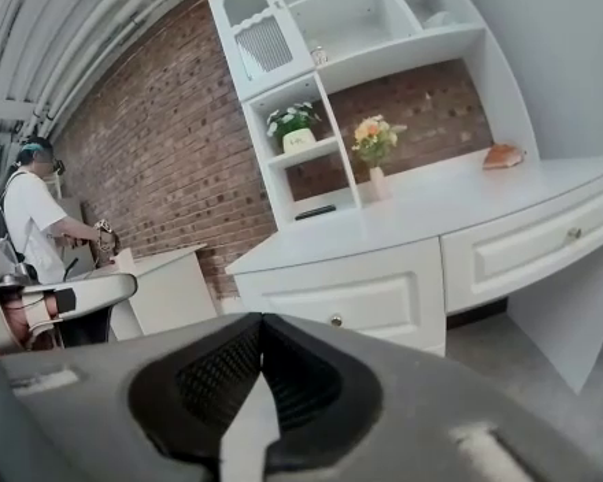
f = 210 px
Quick one: pixel (307, 158) or pixel (85, 152), which is farther out from the camera?
Answer:
pixel (85, 152)
Estimate the distance from the camera to pixel (267, 77). (in meters)
Answer:
approximately 0.583 meters
How much more depth does pixel (206, 222) have than pixel (282, 170) (meters)?
Answer:
approximately 0.292 meters
Is pixel (170, 118) less than 0.6 meters away from where the picture was taken? Write 1 for yes and 0 for no.
Answer:
0
Based on this photo, what's the distance between pixel (447, 267) and pixel (267, 77) (meters)?
Answer:
approximately 0.759 meters
Determine whether pixel (447, 267) is located at a distance greater than 0.2 meters from the camera. Write 1 for yes and 0 for no.
Answer:
1
